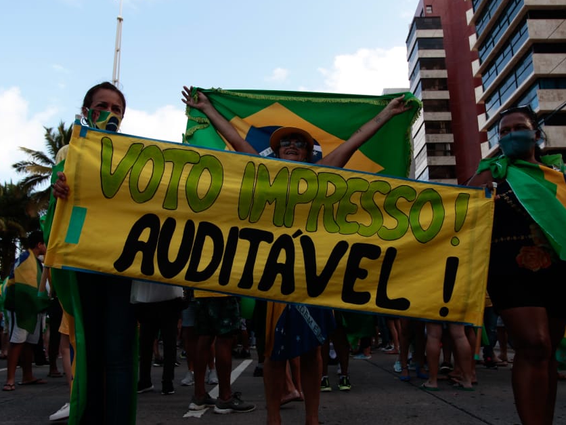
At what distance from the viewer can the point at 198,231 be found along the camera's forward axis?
2.82 m

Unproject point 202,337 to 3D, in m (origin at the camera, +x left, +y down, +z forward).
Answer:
(0.72, 1.12, 4.60)

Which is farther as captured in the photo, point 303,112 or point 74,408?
point 303,112

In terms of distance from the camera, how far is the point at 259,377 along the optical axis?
7.47 m

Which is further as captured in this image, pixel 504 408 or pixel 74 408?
pixel 504 408

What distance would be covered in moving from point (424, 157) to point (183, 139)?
170 ft

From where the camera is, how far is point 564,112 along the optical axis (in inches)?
1437

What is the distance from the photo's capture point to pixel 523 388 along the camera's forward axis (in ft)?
7.72

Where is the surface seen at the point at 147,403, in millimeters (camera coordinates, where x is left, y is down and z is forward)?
(1258, 1784, 4821)

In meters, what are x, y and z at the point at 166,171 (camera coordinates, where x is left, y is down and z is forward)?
(0.65, -0.23, 2.89)

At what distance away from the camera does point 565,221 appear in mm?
2457

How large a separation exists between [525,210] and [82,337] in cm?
226

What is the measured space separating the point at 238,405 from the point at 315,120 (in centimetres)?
253

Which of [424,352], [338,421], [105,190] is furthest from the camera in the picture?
[424,352]

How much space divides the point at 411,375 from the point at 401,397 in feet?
6.83

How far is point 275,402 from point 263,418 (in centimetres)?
113

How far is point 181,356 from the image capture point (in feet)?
42.1

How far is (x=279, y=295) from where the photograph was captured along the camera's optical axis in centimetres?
277

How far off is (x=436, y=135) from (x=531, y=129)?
172 feet

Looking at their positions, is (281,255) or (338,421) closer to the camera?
(281,255)

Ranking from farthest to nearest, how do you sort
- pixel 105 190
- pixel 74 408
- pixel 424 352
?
pixel 424 352 → pixel 105 190 → pixel 74 408

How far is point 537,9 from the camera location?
37497 millimetres

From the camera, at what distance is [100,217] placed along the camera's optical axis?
275 cm
